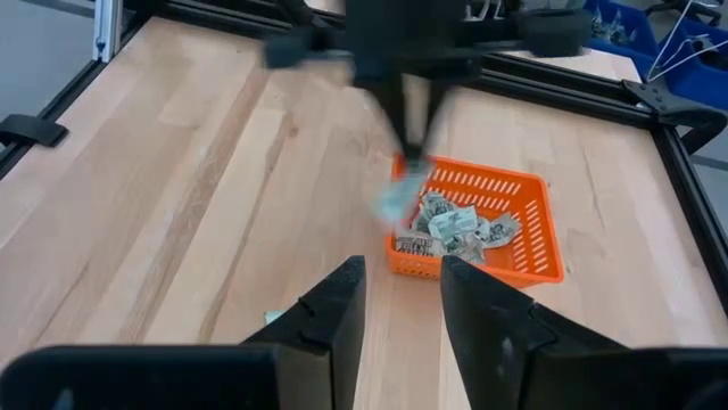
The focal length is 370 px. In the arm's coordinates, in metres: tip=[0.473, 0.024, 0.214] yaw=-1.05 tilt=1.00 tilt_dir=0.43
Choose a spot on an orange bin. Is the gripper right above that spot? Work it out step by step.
Orange bin: at (504, 191)
Where the gripper would land: (340, 396)
Gap right in the image ≈ 0.155 m
Gap up in the image ≈ 0.186 m
Image right, in the arm's axes = (cos(yaw), sin(yaw)) = (cos(-1.05), sin(-1.05)) = (0.498, -0.867)
Image up, in the arm's axes = (-sin(yaw), cos(yaw)) = (0.867, 0.498)
Move = gap right × image right + gap up × image up = 0.155 × (0.498, -0.867) + 0.186 × (0.867, 0.498) = (0.238, -0.042) m
Goal = tip + move = (0.473, 0.024) + (0.238, -0.042) = (0.711, -0.018) m
Length of the move = √(0.238² + (-0.042)²) = 0.242 m
Lined up (within 0.02 m)? 0.242 ≥ 0.02, so no
